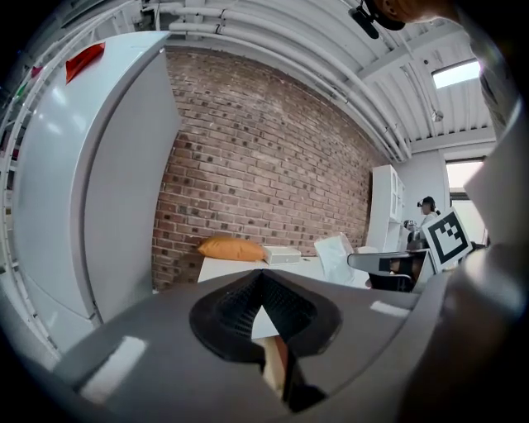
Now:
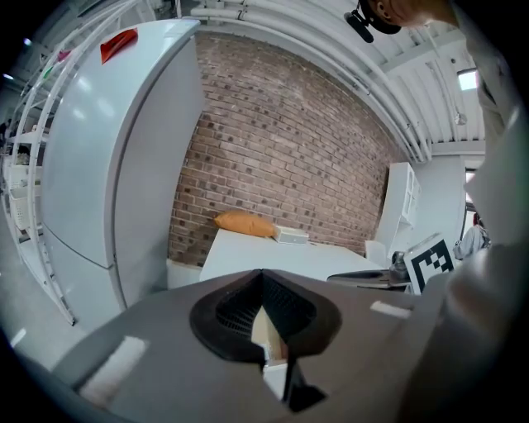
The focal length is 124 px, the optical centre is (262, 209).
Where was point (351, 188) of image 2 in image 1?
[338, 198]
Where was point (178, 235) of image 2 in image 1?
[162, 265]
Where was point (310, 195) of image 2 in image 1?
[298, 210]
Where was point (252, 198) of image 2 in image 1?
[238, 220]
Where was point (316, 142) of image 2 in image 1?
[299, 155]
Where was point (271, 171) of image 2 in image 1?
[255, 190]
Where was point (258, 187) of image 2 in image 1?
[243, 208]
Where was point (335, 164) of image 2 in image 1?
[319, 176]
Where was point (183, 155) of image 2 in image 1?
[160, 179]
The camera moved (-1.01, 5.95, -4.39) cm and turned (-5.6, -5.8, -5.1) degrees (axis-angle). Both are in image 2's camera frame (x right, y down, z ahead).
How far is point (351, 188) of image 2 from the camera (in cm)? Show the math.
Same point in image 1: (338, 198)
Lens distortion: too large to triangulate
Depth ~ 112.8 cm
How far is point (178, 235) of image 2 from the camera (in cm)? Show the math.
Same point in image 1: (162, 265)
Lens distortion: too large to triangulate
Depth ~ 79.1 cm
